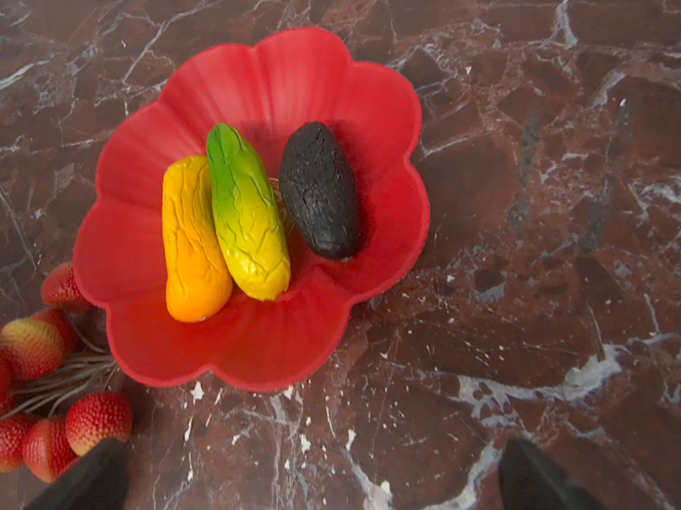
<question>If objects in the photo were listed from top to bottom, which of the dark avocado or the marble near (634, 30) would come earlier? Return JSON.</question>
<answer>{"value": "the marble"}</answer>
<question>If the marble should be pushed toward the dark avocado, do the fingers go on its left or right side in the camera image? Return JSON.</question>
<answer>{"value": "right"}</answer>
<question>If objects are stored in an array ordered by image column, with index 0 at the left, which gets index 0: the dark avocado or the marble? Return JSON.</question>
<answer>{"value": "the dark avocado"}</answer>
